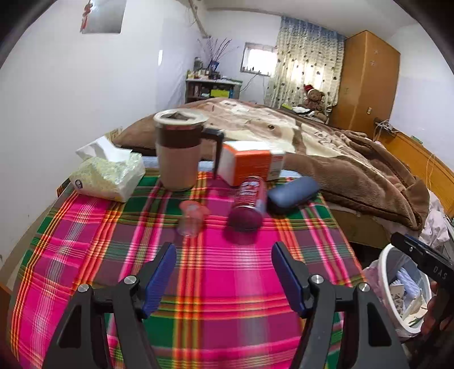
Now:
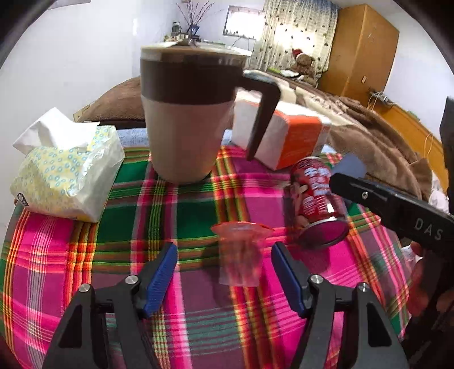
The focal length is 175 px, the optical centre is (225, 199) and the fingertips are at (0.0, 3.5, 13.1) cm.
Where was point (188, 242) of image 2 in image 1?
[170, 216]
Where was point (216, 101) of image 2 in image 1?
[190, 146]
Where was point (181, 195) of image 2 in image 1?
[172, 195]
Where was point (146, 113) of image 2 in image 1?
[157, 151]
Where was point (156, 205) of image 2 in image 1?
[157, 198]
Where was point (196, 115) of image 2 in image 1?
[181, 154]
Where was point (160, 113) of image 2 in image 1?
[163, 152]
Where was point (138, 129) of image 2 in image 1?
[154, 157]
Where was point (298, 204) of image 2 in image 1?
[234, 202]
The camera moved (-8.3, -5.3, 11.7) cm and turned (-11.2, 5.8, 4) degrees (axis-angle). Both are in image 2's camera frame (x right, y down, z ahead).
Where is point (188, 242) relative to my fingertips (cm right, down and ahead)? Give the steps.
In image 1: (170, 216)
Lens distortion: small
With the camera's turn undone = (170, 216) rotated by (11.2, -5.8, -4) degrees = (150, 186)
Parallax in y = 186 - 242 = -56 px
Pixels from centre = 186 - 199 = -13 px
Depth = (focal length · move down - pixels from centre · move ahead) / parallax = (175 · (-5.3) - (-13) · 11.7) / (-56) = (-927.5 - (-152.1)) / (-56) = -775.4 / (-56) = 13.8 cm
Right of the camera ≈ -3.0 cm
Down from the camera ≈ 3.6 cm
From the fingertips = (right, down, depth) - fingertips = (-3.0, 3.6, 13.8) - (0.0, 3.5, 13.1) = (-3.0, 0.1, 0.7) cm
Between the fingers? maybe
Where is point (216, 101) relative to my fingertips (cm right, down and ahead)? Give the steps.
In image 1: (190, 146)
Lens distortion: too large to triangulate
Depth ≈ 11.2 cm
Right of the camera ≈ -0.6 cm
Down from the camera ≈ -7.1 cm
From the fingertips = (right, down, depth) - fingertips = (-0.6, -7.1, 11.2) - (0.0, 3.5, 13.1) = (-0.6, -10.6, -1.9) cm
Between the fingers? no
